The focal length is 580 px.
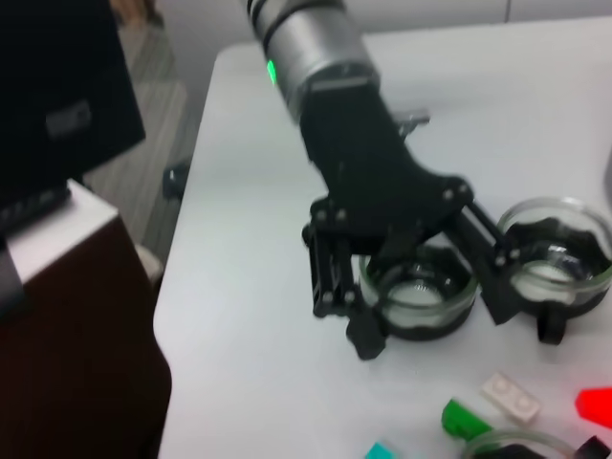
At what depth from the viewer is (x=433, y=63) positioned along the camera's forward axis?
1.969 ft

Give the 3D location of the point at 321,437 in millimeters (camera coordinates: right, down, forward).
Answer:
(6, 118, 336)

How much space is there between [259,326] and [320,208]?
14.3 centimetres

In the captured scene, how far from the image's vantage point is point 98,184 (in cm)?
170.4

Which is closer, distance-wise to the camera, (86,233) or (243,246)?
(243,246)

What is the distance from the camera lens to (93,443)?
3.163 ft

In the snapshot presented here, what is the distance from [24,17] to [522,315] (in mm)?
497

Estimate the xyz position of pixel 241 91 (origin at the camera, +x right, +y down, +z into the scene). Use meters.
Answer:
(-0.072, -0.146, 0.598)

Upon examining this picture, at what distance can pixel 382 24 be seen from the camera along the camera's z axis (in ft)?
2.213

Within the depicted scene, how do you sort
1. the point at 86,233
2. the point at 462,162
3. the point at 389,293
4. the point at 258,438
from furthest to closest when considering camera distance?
the point at 86,233 → the point at 462,162 → the point at 389,293 → the point at 258,438

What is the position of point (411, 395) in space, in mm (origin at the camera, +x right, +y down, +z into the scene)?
(60, 98, 349)

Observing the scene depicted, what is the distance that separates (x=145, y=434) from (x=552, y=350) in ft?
3.053

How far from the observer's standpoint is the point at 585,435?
0.324 metres

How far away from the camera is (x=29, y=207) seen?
2.478 feet

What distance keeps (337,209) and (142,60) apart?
2109 mm

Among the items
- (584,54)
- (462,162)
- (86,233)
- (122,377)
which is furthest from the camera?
(122,377)

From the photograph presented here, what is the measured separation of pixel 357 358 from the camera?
1.214 feet

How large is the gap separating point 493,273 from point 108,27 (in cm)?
50.1

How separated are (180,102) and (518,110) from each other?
5.231 feet

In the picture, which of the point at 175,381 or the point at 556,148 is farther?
the point at 556,148

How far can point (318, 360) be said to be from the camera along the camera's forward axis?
37.1 centimetres

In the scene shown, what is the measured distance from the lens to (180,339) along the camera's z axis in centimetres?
39.2

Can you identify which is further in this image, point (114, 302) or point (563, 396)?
point (114, 302)
